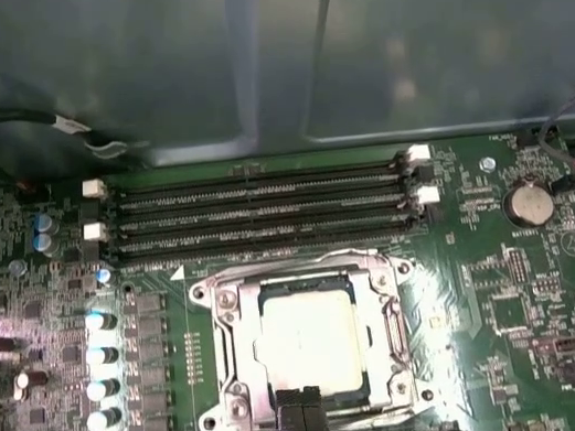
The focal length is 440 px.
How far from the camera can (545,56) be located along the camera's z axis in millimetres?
169

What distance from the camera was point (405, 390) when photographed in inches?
7.18

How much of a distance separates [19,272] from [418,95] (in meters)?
0.191

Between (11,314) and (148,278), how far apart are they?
6.3 cm

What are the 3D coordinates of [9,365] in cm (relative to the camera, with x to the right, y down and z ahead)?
(-12.1, 6.5, 18.3)

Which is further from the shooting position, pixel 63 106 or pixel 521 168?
pixel 521 168

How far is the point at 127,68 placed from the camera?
0.145 metres

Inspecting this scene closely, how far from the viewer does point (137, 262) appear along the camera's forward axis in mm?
196

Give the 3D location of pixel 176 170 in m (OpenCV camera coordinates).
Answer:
(-0.054, -0.022, 0.212)

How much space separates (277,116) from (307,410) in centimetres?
11.6

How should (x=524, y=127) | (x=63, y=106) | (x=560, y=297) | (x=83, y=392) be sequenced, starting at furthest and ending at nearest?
1. (x=524, y=127)
2. (x=560, y=297)
3. (x=83, y=392)
4. (x=63, y=106)

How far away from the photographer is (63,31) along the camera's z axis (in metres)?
0.125

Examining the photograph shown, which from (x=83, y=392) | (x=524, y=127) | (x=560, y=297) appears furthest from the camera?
(x=524, y=127)

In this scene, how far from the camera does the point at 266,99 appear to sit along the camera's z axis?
0.173 m

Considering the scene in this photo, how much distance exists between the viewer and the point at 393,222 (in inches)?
8.11

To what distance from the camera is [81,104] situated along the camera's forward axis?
0.161 metres

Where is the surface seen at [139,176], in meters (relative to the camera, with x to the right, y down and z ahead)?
(-0.071, -0.019, 0.210)

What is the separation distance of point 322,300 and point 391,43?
0.342 ft

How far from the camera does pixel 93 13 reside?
0.121 m

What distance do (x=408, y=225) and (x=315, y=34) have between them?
0.326 feet

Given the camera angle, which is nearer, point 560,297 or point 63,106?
point 63,106

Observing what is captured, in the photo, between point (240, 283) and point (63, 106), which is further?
point (240, 283)

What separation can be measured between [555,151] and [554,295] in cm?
6.7
